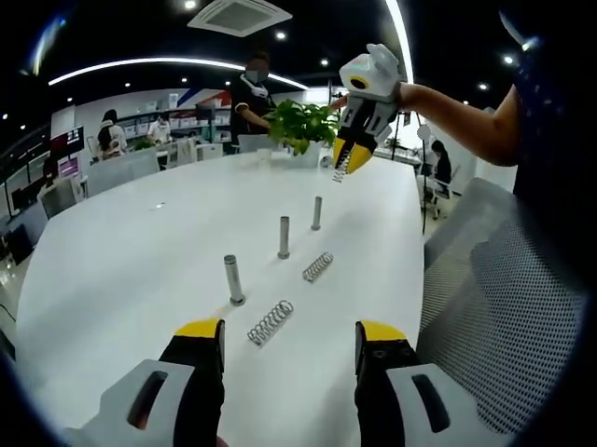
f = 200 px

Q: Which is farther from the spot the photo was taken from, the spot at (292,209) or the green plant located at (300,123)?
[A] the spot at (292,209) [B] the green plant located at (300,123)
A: [B] the green plant located at (300,123)
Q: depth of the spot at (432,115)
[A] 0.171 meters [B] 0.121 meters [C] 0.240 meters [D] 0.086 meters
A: [C] 0.240 meters
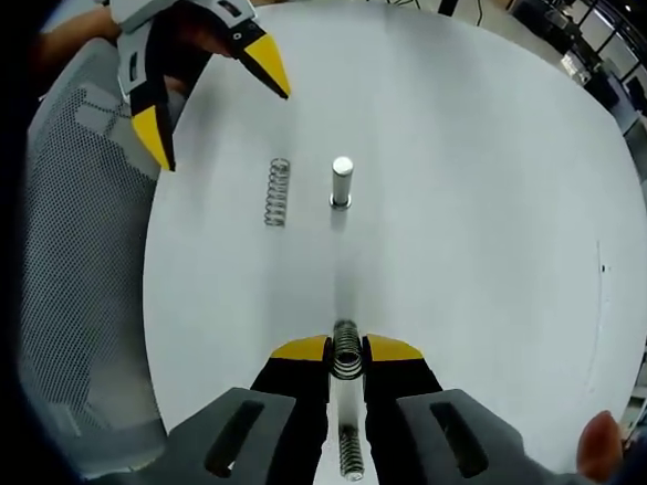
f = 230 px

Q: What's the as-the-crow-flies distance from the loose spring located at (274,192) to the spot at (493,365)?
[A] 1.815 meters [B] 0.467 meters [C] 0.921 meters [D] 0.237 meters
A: [D] 0.237 meters
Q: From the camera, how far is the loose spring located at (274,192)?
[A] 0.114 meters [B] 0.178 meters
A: [B] 0.178 meters
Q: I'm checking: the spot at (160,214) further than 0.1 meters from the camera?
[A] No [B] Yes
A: [B] Yes
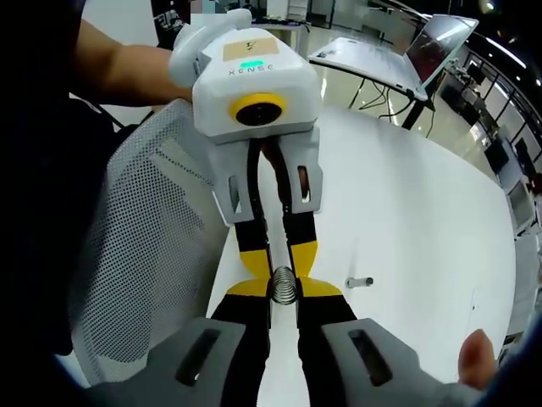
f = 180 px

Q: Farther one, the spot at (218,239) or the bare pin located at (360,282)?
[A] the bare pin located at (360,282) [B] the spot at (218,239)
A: [B] the spot at (218,239)
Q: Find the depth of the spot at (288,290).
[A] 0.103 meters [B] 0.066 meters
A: [A] 0.103 meters
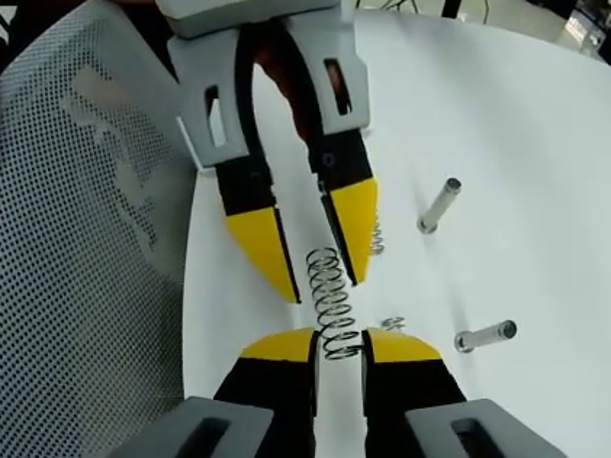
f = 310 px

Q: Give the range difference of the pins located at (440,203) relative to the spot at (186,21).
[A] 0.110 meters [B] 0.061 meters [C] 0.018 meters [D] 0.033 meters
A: [A] 0.110 meters
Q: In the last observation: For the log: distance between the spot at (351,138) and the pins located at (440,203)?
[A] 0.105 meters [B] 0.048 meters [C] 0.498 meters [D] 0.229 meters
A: [A] 0.105 meters
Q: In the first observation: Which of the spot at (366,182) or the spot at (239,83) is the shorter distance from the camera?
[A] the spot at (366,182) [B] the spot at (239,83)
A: [A] the spot at (366,182)
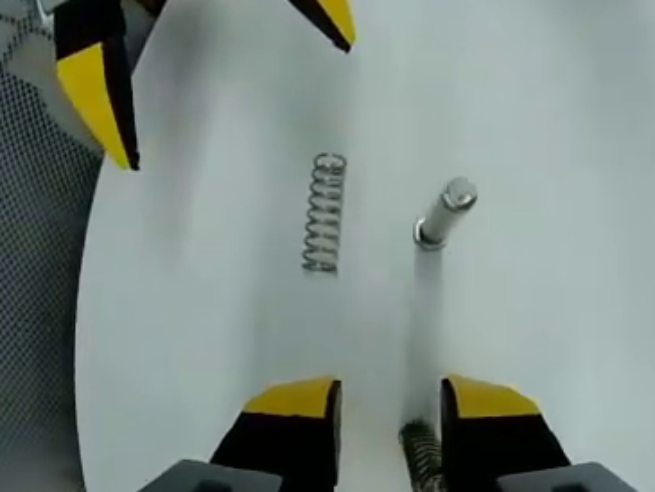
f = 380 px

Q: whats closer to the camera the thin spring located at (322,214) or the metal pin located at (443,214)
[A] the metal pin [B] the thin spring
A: [A] the metal pin
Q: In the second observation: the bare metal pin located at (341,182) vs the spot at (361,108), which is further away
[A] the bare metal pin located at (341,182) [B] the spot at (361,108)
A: [B] the spot at (361,108)
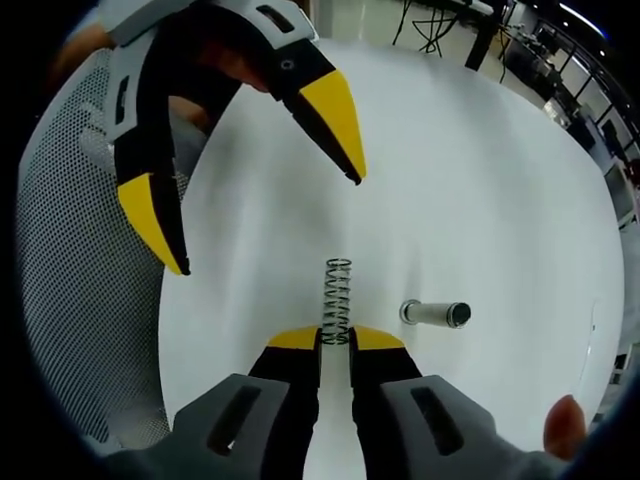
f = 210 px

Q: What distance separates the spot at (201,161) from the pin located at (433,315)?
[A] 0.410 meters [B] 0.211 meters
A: [B] 0.211 meters
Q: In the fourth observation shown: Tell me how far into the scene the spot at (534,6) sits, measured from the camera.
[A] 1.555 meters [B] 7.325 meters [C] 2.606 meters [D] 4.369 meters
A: [C] 2.606 meters
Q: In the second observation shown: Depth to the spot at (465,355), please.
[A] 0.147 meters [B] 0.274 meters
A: [A] 0.147 meters
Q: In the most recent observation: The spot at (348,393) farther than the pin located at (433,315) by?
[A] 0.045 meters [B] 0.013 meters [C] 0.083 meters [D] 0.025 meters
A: [D] 0.025 meters
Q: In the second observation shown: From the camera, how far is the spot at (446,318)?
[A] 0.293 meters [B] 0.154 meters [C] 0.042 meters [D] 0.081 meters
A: [B] 0.154 meters
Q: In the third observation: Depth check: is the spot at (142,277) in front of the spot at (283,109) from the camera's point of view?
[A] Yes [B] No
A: [B] No
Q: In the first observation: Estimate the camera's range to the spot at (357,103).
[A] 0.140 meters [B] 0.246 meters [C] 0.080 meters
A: [B] 0.246 meters
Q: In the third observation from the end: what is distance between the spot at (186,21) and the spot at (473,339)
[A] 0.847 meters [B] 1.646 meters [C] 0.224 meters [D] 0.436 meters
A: [C] 0.224 meters
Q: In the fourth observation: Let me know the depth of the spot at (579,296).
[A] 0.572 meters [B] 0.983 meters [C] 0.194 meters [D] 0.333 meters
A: [C] 0.194 meters
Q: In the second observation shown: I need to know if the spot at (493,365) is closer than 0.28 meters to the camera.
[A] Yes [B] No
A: [A] Yes
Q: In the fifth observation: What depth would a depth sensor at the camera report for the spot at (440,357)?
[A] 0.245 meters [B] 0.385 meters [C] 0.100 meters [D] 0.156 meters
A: [D] 0.156 meters
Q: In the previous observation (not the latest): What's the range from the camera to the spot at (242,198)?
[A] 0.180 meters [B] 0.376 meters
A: [A] 0.180 meters
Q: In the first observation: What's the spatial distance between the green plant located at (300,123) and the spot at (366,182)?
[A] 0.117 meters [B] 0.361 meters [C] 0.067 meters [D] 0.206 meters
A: [B] 0.361 meters
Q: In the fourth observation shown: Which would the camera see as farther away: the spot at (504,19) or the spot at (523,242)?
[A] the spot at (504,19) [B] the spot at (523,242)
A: [A] the spot at (504,19)
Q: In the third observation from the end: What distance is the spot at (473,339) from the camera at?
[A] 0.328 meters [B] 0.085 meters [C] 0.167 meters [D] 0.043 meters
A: [C] 0.167 meters
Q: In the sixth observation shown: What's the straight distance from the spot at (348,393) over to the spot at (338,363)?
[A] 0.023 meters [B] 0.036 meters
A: [A] 0.023 meters
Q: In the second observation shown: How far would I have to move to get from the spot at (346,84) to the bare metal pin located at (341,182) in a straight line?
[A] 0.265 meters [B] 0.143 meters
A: [B] 0.143 meters
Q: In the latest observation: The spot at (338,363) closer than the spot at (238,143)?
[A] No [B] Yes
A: [B] Yes
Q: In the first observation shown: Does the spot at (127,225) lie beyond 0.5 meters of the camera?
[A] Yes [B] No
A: [B] No
